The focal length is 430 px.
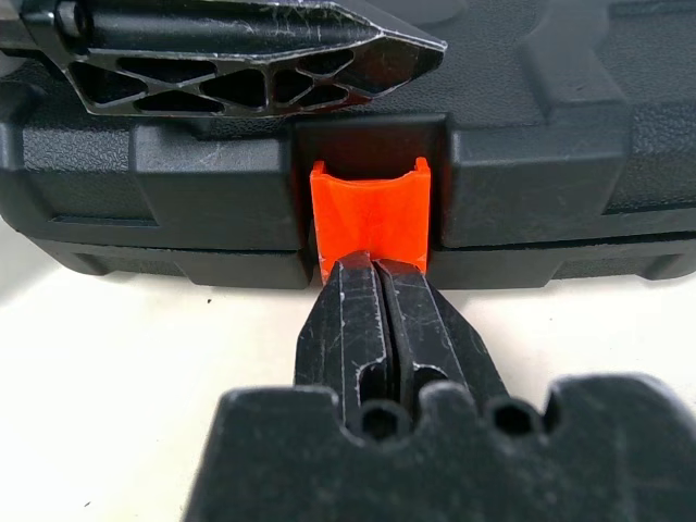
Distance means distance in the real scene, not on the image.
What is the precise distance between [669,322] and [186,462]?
137 mm

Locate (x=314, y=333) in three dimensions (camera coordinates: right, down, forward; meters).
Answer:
(-0.005, 0.012, 0.071)

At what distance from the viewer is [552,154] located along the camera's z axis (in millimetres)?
86

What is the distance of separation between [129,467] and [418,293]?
0.089 meters

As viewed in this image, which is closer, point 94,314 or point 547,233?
point 547,233

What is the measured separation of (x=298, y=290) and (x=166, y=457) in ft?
0.190

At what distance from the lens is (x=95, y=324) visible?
0.441 ft

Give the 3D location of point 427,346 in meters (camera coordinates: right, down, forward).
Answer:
(0.013, 0.013, 0.063)

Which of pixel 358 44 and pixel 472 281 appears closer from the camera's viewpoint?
pixel 358 44

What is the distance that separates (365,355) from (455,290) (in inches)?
2.91

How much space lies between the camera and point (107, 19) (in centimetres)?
7.3

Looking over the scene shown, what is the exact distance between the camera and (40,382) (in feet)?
0.408

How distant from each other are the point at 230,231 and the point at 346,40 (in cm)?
5.4

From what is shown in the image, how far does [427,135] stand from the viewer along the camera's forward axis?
0.095 m

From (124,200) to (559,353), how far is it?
0.120 meters

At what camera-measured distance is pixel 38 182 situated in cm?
10.3

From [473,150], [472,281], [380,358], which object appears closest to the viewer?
[380,358]

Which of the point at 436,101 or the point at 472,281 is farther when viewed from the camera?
the point at 472,281

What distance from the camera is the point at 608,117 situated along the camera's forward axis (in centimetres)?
8.9

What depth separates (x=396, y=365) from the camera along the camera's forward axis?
64mm

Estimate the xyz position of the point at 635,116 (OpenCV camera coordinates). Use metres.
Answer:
(0.061, -0.029, 0.088)

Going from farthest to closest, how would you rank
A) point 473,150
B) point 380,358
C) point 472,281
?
point 472,281
point 473,150
point 380,358

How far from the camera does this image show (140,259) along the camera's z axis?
0.409 feet
